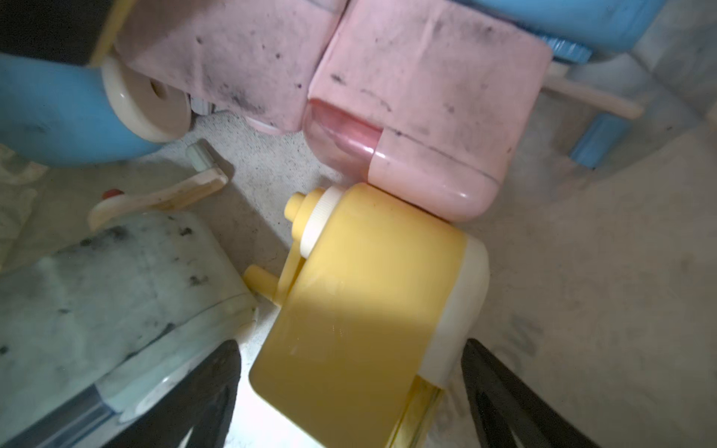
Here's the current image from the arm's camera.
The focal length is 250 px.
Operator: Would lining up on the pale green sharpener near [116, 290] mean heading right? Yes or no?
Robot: no
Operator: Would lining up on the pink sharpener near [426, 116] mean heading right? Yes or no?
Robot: yes
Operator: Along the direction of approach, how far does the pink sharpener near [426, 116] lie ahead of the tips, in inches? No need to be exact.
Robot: 1 inch
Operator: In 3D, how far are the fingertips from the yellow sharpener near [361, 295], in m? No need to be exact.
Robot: 0.03 meters
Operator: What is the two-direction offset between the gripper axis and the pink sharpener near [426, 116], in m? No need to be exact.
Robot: right by 0.02 meters; up by 0.08 meters
